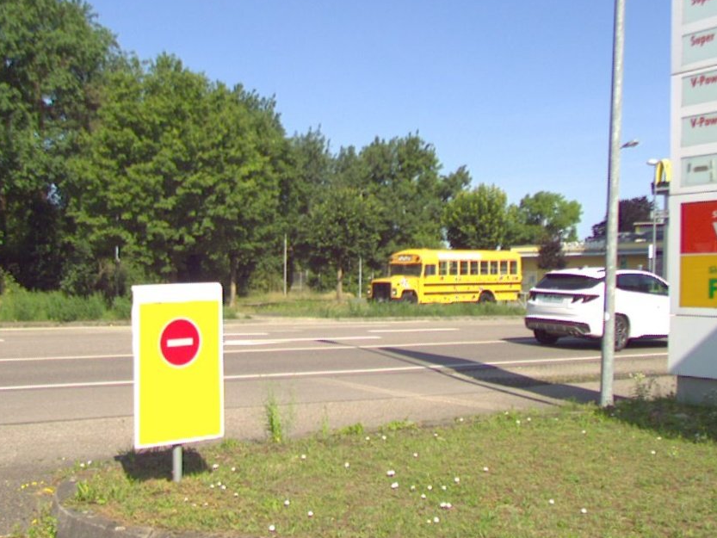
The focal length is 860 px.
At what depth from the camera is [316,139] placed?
75482 mm

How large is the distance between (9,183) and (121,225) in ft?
25.9

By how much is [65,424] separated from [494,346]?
11671mm

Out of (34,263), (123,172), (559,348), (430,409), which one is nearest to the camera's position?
(430,409)

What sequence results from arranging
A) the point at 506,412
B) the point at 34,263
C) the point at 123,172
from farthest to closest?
the point at 34,263 > the point at 123,172 > the point at 506,412

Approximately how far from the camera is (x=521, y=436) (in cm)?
755

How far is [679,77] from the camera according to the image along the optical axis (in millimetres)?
9353

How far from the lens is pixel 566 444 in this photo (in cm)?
725

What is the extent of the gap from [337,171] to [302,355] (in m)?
59.1

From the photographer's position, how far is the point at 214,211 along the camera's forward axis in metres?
30.2

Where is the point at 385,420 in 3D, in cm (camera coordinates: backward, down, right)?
(-891, 152, 25)

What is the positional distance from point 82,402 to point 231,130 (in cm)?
2374

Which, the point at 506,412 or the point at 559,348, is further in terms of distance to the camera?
the point at 559,348

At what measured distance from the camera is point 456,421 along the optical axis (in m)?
8.85

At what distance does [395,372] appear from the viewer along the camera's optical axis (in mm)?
13178

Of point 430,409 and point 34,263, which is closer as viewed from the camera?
point 430,409

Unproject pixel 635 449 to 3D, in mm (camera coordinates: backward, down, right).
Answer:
(-7156, 1405, 2168)

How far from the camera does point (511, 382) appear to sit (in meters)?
12.8

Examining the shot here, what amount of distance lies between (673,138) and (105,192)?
2479 cm

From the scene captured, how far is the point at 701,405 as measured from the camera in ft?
29.9

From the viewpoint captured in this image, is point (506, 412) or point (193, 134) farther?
point (193, 134)

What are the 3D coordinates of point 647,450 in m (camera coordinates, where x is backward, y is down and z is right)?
(-7.07, 1.39, 2.23)

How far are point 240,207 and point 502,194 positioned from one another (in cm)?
1922
